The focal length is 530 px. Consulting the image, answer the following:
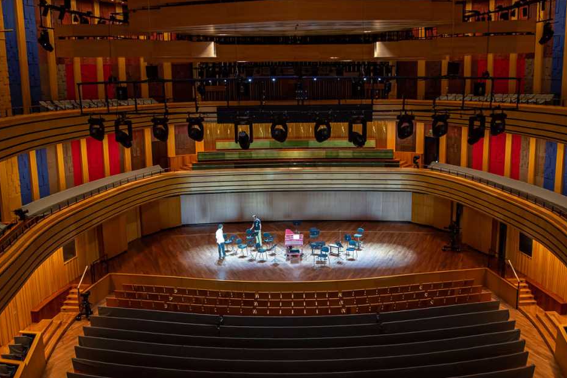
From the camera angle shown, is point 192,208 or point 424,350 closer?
point 424,350

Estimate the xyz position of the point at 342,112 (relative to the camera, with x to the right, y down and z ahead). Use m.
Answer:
(1.81, -2.33, 16.29)

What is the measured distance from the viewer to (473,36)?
8484 mm

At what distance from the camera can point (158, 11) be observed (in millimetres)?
8947

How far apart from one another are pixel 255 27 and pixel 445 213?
35.8 ft

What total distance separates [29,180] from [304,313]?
775 centimetres

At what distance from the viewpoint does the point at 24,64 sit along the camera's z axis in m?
13.6

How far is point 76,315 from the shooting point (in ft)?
42.1

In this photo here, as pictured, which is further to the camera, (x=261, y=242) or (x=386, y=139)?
(x=386, y=139)

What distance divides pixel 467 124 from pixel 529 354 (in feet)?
25.2

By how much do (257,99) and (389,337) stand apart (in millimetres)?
12056

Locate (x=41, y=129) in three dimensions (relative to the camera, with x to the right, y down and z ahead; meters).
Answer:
(-5.36, -1.32, 11.89)

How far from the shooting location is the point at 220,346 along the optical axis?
10.1 metres

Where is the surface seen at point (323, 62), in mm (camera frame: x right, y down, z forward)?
(811, -2531, 10734)

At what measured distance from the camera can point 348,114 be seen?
1544cm

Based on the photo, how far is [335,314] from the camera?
11484 millimetres

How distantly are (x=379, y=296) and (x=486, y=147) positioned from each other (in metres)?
7.23

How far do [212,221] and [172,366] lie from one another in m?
10.1

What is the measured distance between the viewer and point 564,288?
1262 centimetres

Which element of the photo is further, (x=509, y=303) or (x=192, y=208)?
(x=192, y=208)

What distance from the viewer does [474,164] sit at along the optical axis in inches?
684

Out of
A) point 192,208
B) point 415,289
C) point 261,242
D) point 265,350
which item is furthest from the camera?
point 192,208

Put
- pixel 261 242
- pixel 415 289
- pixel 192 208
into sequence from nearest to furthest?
pixel 415 289
pixel 261 242
pixel 192 208
